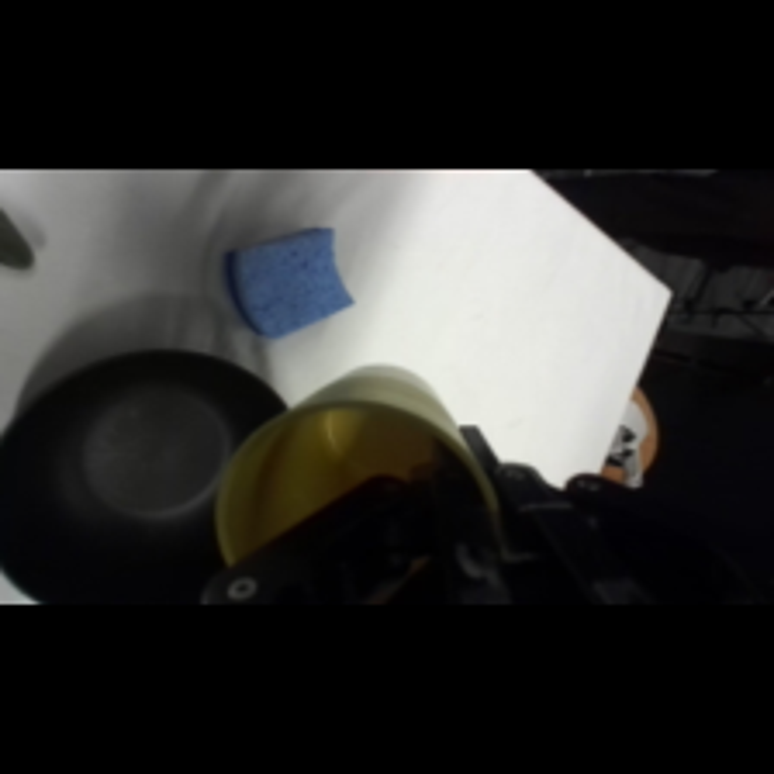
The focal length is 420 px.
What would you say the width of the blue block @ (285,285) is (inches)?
2.8 inches.

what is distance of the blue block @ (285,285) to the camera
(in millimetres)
276 millimetres.

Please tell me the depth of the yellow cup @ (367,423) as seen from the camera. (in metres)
0.185 metres.

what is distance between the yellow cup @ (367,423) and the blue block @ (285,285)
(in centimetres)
13.8 centimetres.

